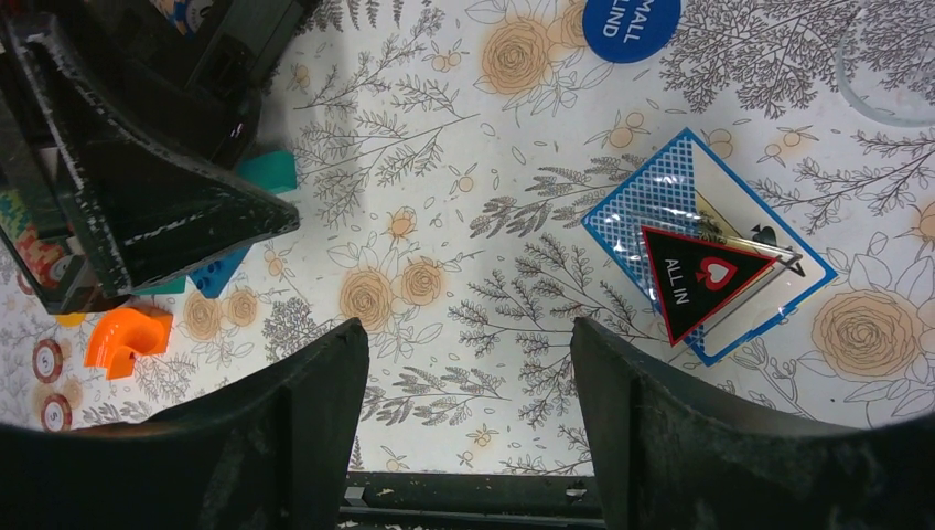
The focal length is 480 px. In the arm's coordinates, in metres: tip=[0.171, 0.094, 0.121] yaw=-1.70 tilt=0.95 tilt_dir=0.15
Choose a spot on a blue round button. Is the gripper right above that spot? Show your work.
Blue round button: at (627, 24)
Spot straight below the gripper: (553, 308)
Error right in the picture ≈ 0.042 m
Error up in the picture ≈ 0.147 m
Picture right, in the arm's axes = (cos(yaw), sin(yaw)) = (cos(-1.70), sin(-1.70)) = (-0.129, -0.992)
Picture up, in the arm's axes = (-sin(yaw), cos(yaw)) = (0.992, -0.129)
Move = error right × picture right + error up × picture up = 0.042 × (-0.129, -0.992) + 0.147 × (0.992, -0.129) = (0.140, -0.061) m
New position = tip + move = (0.171, 0.094) + (0.140, -0.061) = (0.311, 0.033) m
Distance to move = √(0.140² + (-0.061)²) = 0.153 m
Lined up (within 0.02 m)? 0.153 ≥ 0.02, so no
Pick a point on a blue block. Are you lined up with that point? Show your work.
Blue block: at (267, 171)
Spot straight below the gripper: (553, 308)
Error right in the picture ≈ -0.195 m
Error up in the picture ≈ 0.092 m
Picture right, in the arm's axes = (cos(yaw), sin(yaw)) = (cos(-1.70), sin(-1.70)) = (-0.129, -0.992)
Picture up, in the arm's axes = (-sin(yaw), cos(yaw)) = (0.992, -0.129)
Move = error right × picture right + error up × picture up = -0.195 × (-0.129, -0.992) + 0.092 × (0.992, -0.129) = (0.116, 0.182) m
New position = tip + move = (0.171, 0.094) + (0.116, 0.182) = (0.287, 0.276) m
Distance to move = √(0.116² + 0.182²) = 0.216 m
Lined up (within 0.02 m)? 0.216 ≥ 0.02, so no
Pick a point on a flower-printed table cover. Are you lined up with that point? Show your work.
Flower-printed table cover: at (462, 127)
Spot straight below the gripper: (553, 308)
Error right in the picture ≈ -0.052 m
Error up in the picture ≈ 0.106 m
Picture right, in the arm's axes = (cos(yaw), sin(yaw)) = (cos(-1.70), sin(-1.70)) = (-0.129, -0.992)
Picture up, in the arm's axes = (-sin(yaw), cos(yaw)) = (0.992, -0.129)
Move = error right × picture right + error up × picture up = -0.052 × (-0.129, -0.992) + 0.106 × (0.992, -0.129) = (0.112, 0.038) m
New position = tip + move = (0.171, 0.094) + (0.112, 0.038) = (0.283, 0.132) m
Distance to move = √(0.112² + 0.038²) = 0.118 m
Lined up (within 0.02 m)? 0.118 ≥ 0.02, so no
